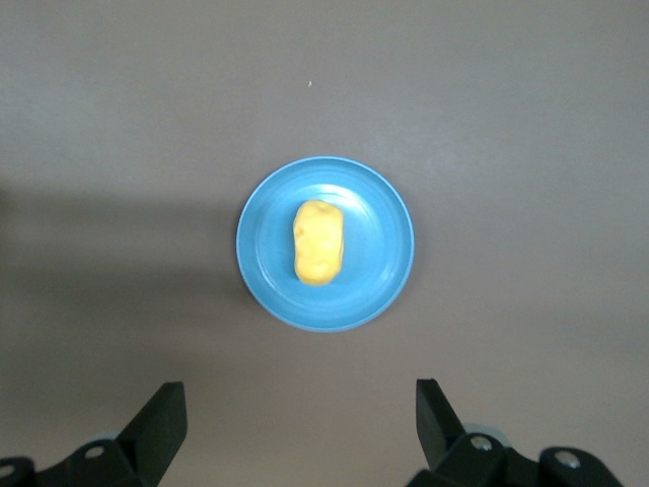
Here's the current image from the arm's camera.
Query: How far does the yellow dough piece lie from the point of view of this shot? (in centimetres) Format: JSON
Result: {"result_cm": 40.2}
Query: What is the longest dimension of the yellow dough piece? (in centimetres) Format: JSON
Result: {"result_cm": 8.9}
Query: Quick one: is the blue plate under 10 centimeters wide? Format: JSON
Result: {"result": false}
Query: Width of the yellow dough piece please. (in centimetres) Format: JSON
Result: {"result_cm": 5.0}
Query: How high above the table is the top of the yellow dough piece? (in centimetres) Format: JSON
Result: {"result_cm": 5.6}
